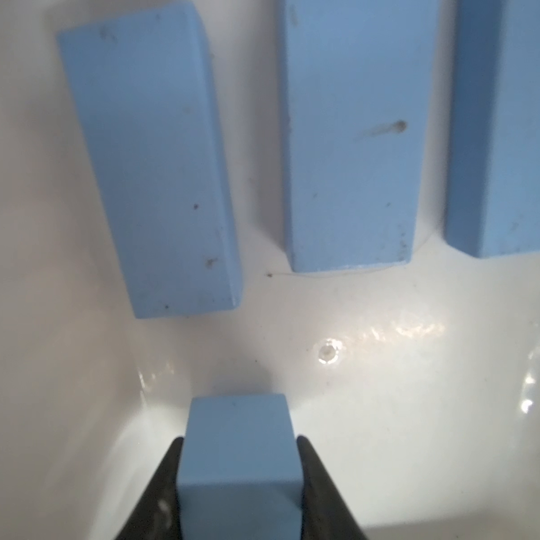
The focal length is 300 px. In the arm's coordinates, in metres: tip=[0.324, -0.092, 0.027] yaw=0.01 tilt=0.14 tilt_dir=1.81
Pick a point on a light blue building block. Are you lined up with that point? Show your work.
Light blue building block: pixel (240, 465)
Where the gripper would land: (243, 449)
Offset right in the picture ≈ 0.000 m
Offset up in the picture ≈ 0.011 m (measured parallel to the ground, though from here the point appears below the landing spot)
Picture right, in the arm's axes = (cos(yaw), sin(yaw)) = (cos(0.01), sin(0.01)) = (1.000, 0.010)
Picture up, in the arm's axes = (-sin(yaw), cos(yaw)) = (-0.010, 1.000)
Move = offset right × picture right + offset up × picture up = 0.000 × (1.000, 0.010) + 0.011 × (-0.010, 1.000) = (0.000, 0.011) m
New position = tip + move = (0.324, -0.092) + (0.000, 0.011) = (0.324, -0.081) m
Length of the move = √(0.000² + 0.011²) = 0.011 m
Lined up (within 0.02 m)? 0.011 < 0.02, so yes
